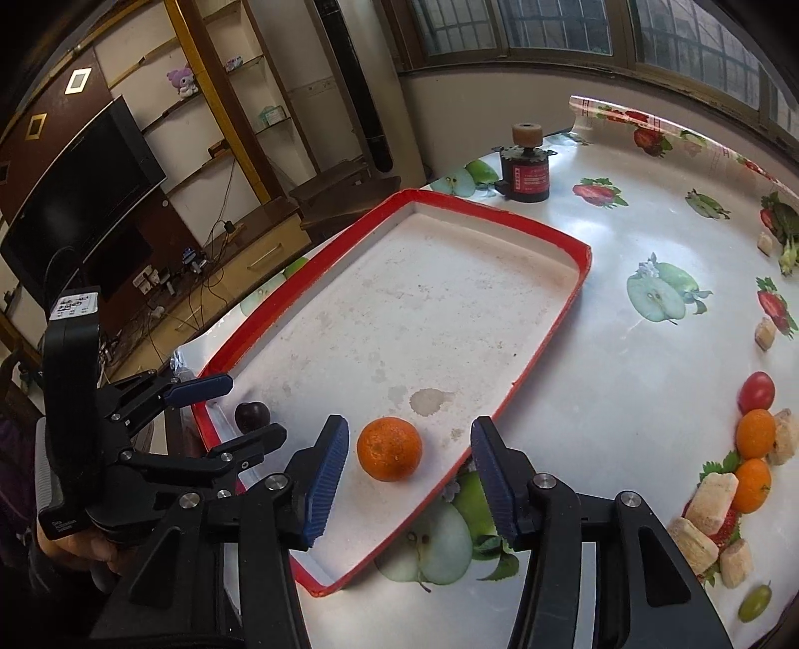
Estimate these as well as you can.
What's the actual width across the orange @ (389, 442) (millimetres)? I'd estimate 35 millimetres.
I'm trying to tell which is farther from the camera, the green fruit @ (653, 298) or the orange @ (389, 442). the green fruit
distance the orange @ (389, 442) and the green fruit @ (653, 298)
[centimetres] About 23.6 centimetres apart.
